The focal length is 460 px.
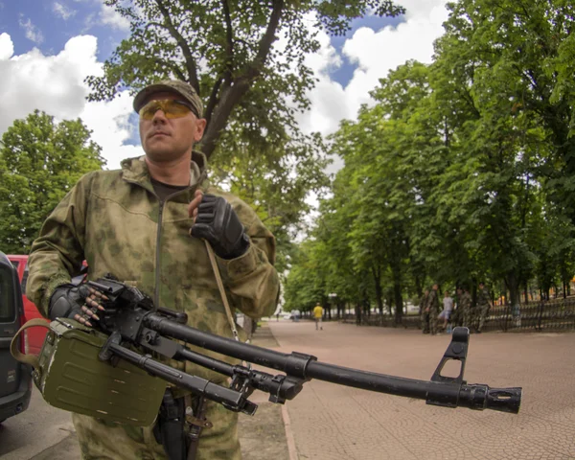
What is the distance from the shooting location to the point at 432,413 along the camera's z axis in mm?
6098

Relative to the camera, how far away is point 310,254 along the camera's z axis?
34.7m

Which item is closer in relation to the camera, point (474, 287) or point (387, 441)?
point (387, 441)

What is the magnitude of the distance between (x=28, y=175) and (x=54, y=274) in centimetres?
2706

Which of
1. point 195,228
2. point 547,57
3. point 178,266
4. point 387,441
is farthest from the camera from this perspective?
point 547,57

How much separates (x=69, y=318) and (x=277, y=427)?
15.2 ft

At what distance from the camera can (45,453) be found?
4.68 metres

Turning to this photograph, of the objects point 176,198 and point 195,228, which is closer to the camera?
point 195,228

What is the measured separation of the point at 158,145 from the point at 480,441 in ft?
14.4

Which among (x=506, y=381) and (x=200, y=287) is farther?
(x=506, y=381)

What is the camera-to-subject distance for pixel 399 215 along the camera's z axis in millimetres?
19875

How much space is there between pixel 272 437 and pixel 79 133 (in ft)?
91.1

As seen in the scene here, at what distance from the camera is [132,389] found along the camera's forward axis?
1.63m

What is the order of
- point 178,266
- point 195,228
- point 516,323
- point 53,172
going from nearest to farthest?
point 195,228 → point 178,266 → point 516,323 → point 53,172

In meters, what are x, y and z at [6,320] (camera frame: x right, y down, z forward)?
(-3.18, 1.02, 5.25)

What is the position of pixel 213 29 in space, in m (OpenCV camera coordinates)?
(-1.66, -4.48, 10.35)

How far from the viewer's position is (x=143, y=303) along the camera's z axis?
1.61m

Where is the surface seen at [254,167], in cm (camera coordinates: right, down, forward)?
(-110, -209, 1541)

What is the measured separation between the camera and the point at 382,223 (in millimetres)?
21203

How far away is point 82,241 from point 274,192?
39.8 ft

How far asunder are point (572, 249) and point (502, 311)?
5488 millimetres

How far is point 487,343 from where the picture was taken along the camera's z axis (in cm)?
1318

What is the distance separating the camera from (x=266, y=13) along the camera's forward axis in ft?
35.1
